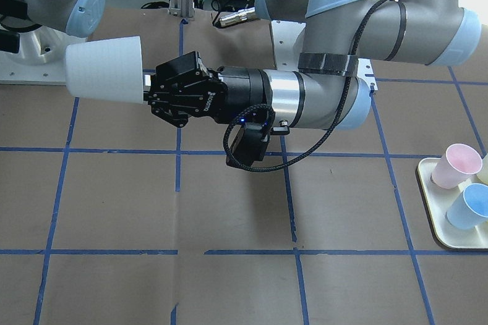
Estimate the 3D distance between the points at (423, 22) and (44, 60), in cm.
86.2
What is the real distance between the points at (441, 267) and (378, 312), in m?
0.173
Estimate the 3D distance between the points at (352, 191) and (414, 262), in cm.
19.0
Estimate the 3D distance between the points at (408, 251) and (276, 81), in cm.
52.4
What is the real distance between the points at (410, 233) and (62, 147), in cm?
77.1
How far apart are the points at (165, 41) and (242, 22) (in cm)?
22.0
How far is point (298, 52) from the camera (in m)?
1.108
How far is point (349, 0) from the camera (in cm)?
53.3
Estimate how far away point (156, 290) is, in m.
0.813
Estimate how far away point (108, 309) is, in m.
0.794
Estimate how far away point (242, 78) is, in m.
0.537
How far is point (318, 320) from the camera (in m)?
0.799
